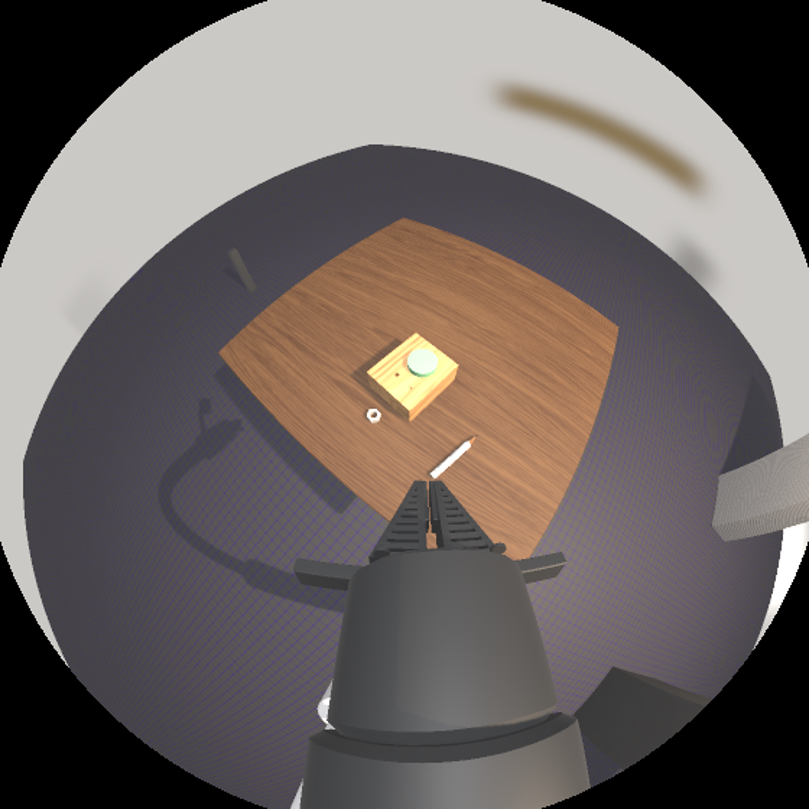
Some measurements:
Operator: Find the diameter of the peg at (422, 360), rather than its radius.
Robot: Approximately 4.6 cm.
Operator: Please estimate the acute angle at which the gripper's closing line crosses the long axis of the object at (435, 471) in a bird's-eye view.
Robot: Approximately 41 deg.
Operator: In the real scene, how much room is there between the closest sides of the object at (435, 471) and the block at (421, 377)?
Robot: Approximately 8.2 cm.
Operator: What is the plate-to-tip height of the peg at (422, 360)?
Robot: Approximately 1.1 cm.
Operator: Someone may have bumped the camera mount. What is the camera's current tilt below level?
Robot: Approximately 65 deg.
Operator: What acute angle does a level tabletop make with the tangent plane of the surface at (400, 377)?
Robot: Approximately 2 deg.
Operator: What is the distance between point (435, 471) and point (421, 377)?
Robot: Approximately 14.1 cm.
